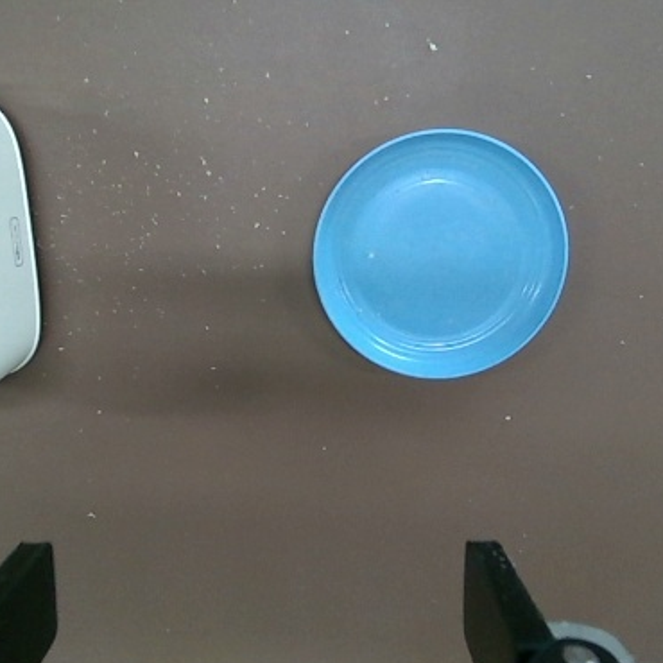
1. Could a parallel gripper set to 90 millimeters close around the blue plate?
no
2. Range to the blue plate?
555 millimeters
